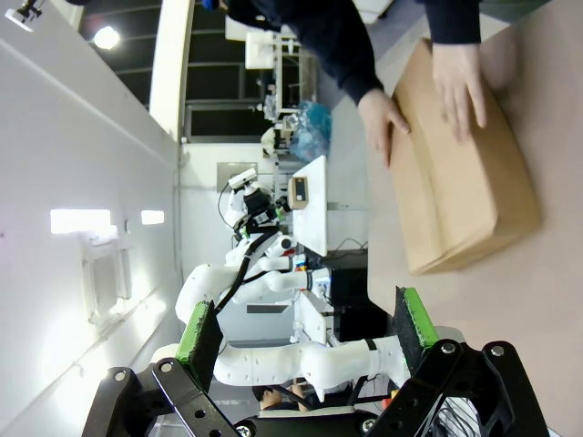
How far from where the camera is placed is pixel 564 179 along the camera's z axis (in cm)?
32.8

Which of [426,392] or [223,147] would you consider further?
[223,147]

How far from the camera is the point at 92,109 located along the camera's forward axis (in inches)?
86.77

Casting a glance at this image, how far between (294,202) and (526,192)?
1974mm

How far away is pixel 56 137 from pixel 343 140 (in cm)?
282.7

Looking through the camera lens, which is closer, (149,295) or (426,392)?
(426,392)

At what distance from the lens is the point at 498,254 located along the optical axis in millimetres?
470

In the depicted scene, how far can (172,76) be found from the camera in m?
4.12

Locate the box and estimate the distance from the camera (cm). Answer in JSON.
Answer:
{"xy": [459, 196], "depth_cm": 42.2}

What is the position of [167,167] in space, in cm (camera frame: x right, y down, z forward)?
(-179.6, -81.8, 447.5)

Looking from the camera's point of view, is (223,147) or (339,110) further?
(223,147)

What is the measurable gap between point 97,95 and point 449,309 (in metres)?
2.76

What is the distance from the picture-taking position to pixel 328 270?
209.6 cm

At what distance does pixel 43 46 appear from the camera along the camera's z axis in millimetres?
1372

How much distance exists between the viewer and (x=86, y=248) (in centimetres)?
224.3

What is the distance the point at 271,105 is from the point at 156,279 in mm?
2839

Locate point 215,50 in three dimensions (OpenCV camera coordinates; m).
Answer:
(-1.151, -2.612, 4.395)

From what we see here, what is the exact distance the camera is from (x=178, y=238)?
16.211ft
